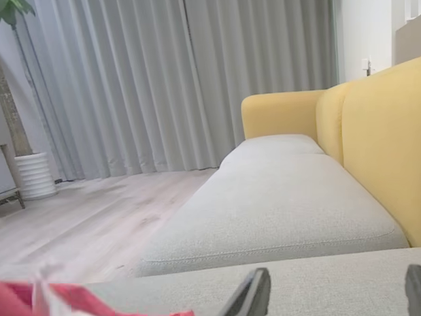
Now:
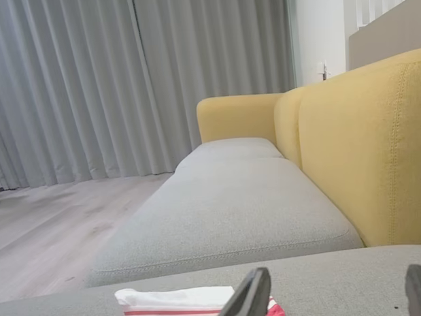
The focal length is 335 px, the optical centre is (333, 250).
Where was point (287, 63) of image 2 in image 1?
[330, 61]
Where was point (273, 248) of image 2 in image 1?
[317, 245]
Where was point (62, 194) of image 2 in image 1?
[115, 186]
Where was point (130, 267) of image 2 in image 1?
[178, 259]
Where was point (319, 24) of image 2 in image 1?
[365, 19]
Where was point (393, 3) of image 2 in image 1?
out of view
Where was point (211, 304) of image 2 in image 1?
hidden
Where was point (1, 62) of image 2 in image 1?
[63, 61]
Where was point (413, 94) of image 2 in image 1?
out of view
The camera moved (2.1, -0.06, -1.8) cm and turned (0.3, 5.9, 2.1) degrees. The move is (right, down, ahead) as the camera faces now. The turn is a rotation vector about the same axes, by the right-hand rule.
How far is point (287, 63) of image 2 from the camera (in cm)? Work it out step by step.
In image 1: (330, 61)
Lens distortion: small
Without the rotation = (330, 61) rotated by (-0.3, -5.9, -2.1) degrees = (288, 63)
Parallax in x = 288 - 287 = 1 px, too small to triangulate
Depth ≈ 334.6 cm
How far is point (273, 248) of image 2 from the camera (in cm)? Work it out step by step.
In image 1: (317, 245)
Lens distortion: small
Without the rotation = (317, 245) rotated by (-0.3, -5.9, -2.1) degrees = (282, 248)
Parallax in x = 282 - 273 = 9 px, too small to triangulate
Depth ≈ 67.7 cm
